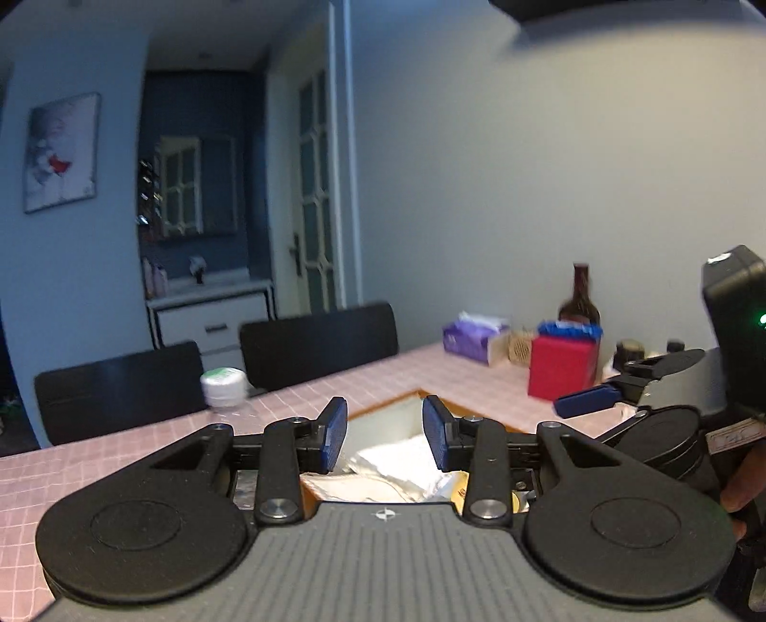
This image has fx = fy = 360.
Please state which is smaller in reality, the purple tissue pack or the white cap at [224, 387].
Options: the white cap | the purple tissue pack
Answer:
the white cap
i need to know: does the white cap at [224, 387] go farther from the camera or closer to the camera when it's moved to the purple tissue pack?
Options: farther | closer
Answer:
farther
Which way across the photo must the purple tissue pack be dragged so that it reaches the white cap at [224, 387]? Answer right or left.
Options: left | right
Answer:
left
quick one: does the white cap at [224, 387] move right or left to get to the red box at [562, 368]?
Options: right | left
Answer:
right
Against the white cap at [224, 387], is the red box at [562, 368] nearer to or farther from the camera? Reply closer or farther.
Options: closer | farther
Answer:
farther
